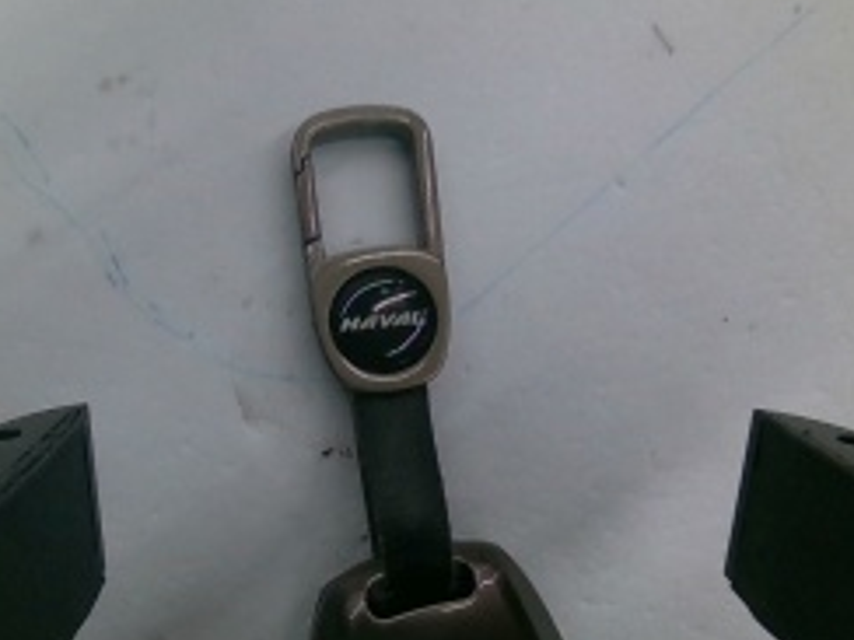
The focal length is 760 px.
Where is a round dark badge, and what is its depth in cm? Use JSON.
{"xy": [383, 309], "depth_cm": 11.2}
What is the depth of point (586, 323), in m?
0.124
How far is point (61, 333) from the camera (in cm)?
11.8
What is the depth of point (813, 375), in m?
0.127
